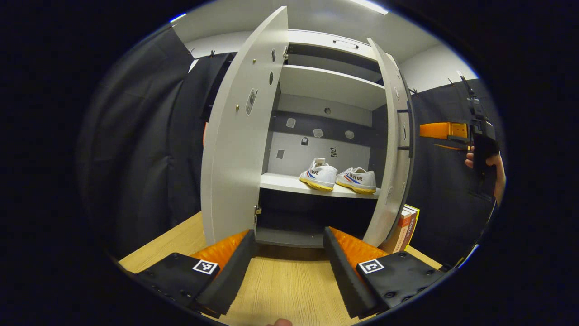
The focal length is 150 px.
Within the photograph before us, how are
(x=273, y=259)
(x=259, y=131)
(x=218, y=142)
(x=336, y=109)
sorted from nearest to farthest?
1. (x=218, y=142)
2. (x=259, y=131)
3. (x=273, y=259)
4. (x=336, y=109)

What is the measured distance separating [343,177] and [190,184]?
888 mm

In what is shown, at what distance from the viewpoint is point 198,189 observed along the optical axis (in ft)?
2.687

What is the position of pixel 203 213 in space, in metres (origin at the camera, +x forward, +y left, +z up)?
(0.130, 0.094, -0.060)

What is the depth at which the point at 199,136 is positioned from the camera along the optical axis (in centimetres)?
75.4

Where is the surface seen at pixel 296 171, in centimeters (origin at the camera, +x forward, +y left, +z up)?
(66.2, -3.2, -3.3)

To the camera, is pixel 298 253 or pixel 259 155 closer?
pixel 259 155

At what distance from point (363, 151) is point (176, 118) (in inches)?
42.75

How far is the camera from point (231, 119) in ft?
0.491

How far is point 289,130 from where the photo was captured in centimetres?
63.5

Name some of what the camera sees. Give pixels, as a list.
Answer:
- wooden table (280, 290)

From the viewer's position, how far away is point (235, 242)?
0.110 meters

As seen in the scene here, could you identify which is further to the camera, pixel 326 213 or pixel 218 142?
pixel 326 213

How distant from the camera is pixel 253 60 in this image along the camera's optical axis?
15.1 cm

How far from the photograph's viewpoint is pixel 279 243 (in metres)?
0.376

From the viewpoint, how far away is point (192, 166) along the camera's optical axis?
0.786m

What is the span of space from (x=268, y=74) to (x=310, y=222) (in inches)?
22.79

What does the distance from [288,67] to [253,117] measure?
0.324m
